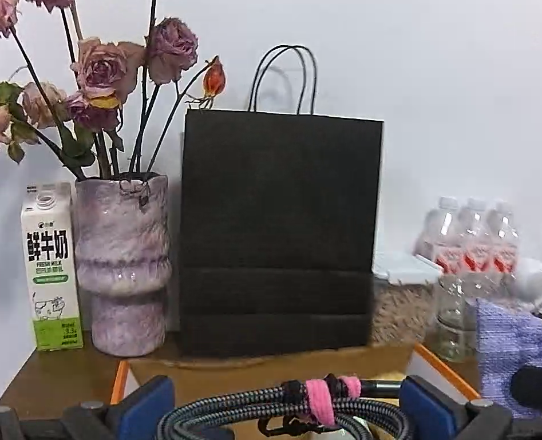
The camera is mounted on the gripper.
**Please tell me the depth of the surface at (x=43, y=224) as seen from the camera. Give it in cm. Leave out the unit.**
51.6

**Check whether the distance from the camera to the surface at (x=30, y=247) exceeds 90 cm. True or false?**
False

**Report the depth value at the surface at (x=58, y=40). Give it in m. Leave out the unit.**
0.565

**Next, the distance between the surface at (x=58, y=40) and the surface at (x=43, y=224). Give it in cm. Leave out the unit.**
29.0

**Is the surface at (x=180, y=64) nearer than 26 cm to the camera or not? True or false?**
False

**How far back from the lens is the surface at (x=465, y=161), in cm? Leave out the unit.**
67.1

